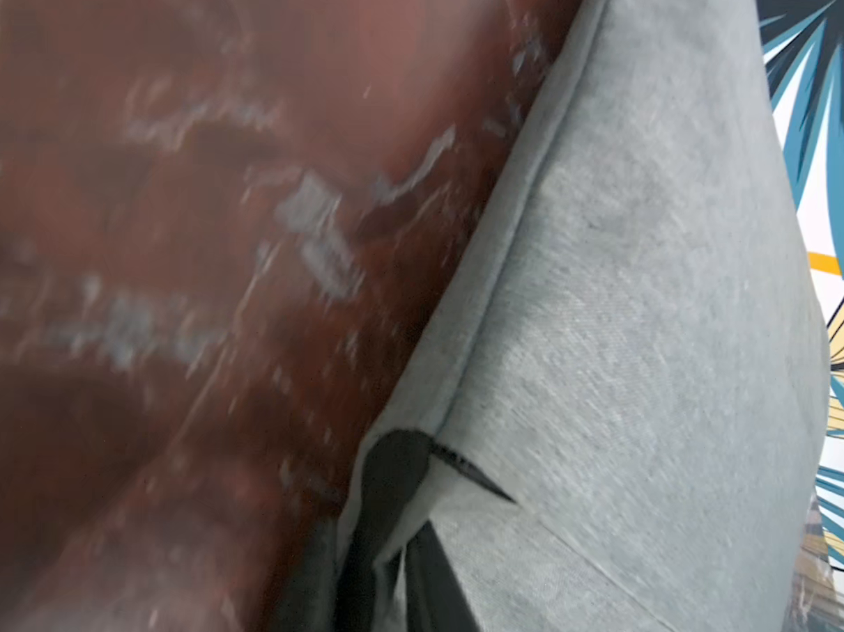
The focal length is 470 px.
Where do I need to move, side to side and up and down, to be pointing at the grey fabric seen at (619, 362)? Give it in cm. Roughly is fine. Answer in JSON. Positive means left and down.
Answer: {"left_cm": -7, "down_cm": -1}
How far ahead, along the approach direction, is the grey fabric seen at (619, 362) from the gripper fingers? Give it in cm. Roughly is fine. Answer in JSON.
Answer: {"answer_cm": 5}
